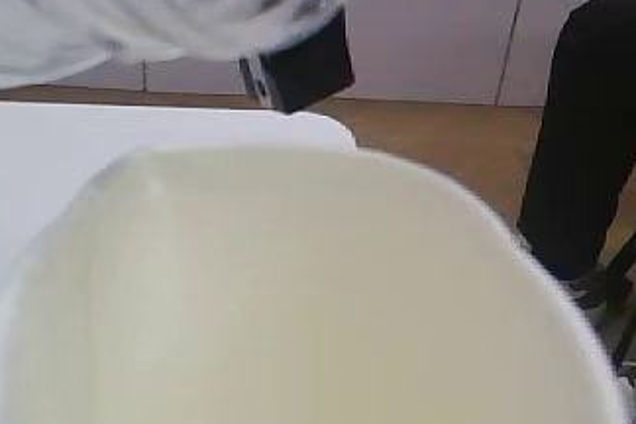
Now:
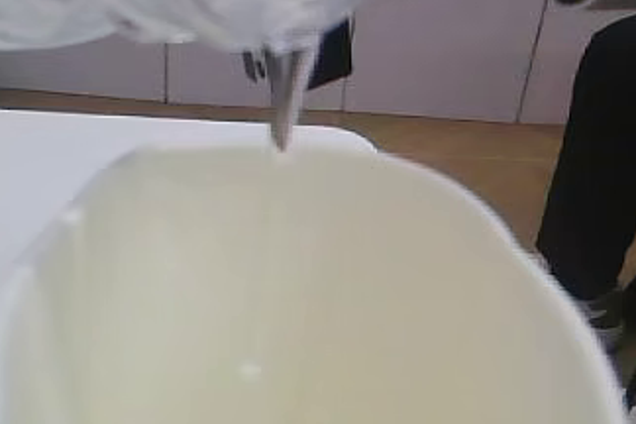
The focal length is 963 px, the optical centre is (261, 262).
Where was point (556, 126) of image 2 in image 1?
[534, 107]
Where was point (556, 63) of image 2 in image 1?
[533, 45]
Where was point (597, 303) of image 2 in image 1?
[579, 282]
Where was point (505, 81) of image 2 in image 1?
[483, 63]
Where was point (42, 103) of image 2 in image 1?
[21, 94]
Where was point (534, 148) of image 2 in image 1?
[514, 129]
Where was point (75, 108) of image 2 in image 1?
[55, 99]
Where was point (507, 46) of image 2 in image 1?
[485, 28]
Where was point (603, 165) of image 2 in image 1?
[581, 145]
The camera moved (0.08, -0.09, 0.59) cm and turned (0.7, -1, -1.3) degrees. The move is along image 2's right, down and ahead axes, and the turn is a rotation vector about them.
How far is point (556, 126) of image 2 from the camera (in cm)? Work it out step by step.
In image 1: (534, 107)
Lens distortion: small
With the camera's turn undone = (534, 107) rotated by (-0.7, 1, 1.3) degrees = (555, 125)
Shift in x = 555 - 556 = -1 px, too small to triangulate
Depth by eye ≈ 209.6 cm
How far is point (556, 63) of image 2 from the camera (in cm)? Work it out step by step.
In image 1: (533, 45)
Lens distortion: small
With the camera's turn undone = (533, 45) rotated by (-0.7, 1, 1.3) degrees = (555, 63)
Shift in x = 555 - 556 = -1 px, too small to triangulate
Depth by eye ≈ 201.9 cm
